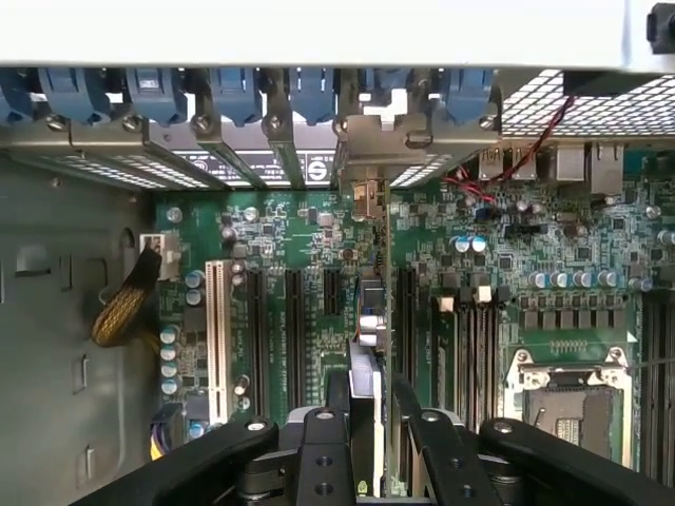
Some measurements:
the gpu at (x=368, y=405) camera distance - 124 mm
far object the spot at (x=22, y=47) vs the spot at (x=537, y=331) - the spot at (x=537, y=331)
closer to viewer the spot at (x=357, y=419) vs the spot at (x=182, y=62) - the spot at (x=182, y=62)
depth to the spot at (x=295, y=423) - 110 mm
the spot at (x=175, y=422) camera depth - 218 mm
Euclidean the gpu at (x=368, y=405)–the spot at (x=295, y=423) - 25 mm
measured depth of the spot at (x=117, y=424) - 195 mm
